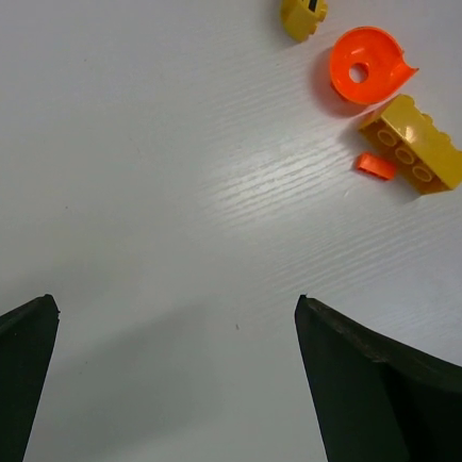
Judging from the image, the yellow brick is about 6.5 cm long.
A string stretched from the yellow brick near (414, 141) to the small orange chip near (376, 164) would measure 2.8 cm.
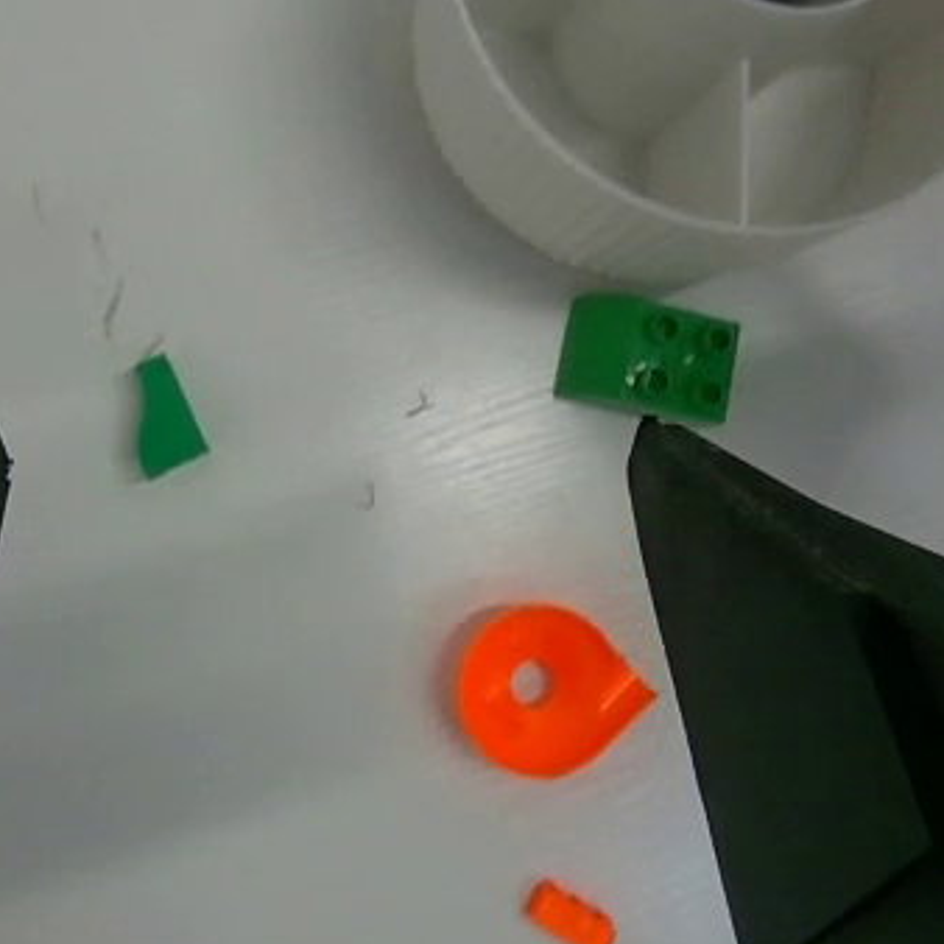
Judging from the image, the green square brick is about 5.1 cm long.
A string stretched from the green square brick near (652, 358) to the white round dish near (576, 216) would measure 6.7 cm.
